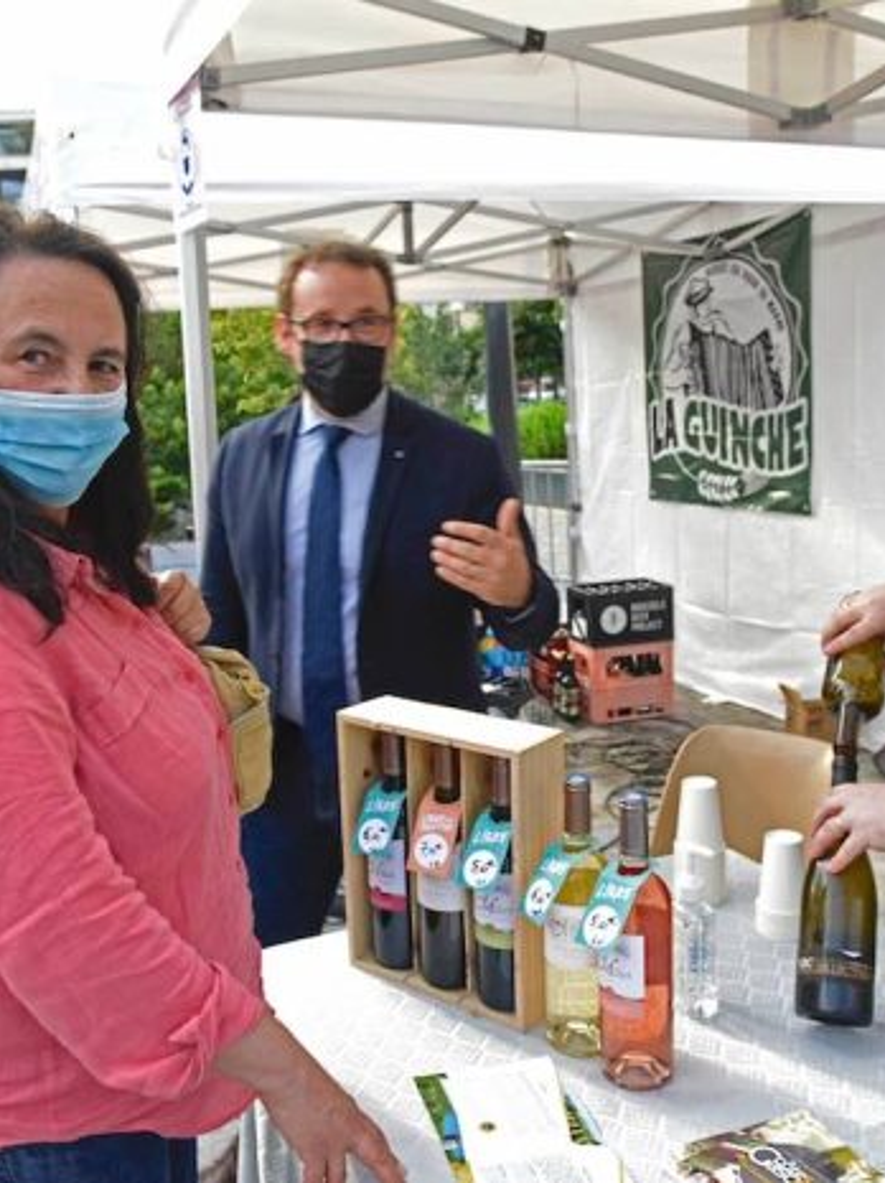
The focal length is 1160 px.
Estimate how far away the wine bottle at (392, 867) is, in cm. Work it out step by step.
Endpoints: (384, 733), (392, 970)
Physical size ≈ 33.6 cm
Size in the image = √((392 - 384)² + (970 - 733)²) = 237 px
Distance = focal length · physical size / size in the image = 1160 · 33.6 / 237 = 164.5 cm
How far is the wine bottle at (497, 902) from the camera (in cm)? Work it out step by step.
Endpoints: (493, 758), (493, 1012)
Physical size ≈ 33.1 cm
Size in the image = 1012 - 758 = 254 px
Distance = focal length · physical size / size in the image = 1160 · 33.1 / 254 = 151.2 cm
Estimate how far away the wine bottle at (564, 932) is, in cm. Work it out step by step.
Endpoints: (578, 773), (569, 1055)
Physical size ≈ 34.5 cm
Size in the image = √((578 - 569)² + (1055 - 773)²) = 282 px
Distance = focal length · physical size / size in the image = 1160 · 34.5 / 282 = 141.9 cm
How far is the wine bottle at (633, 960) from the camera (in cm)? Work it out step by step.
Endpoints: (636, 791), (636, 1092)
Physical size ≈ 35.0 cm
Size in the image = 1092 - 791 = 301 px
Distance = focal length · physical size / size in the image = 1160 · 35.0 / 301 = 134.9 cm
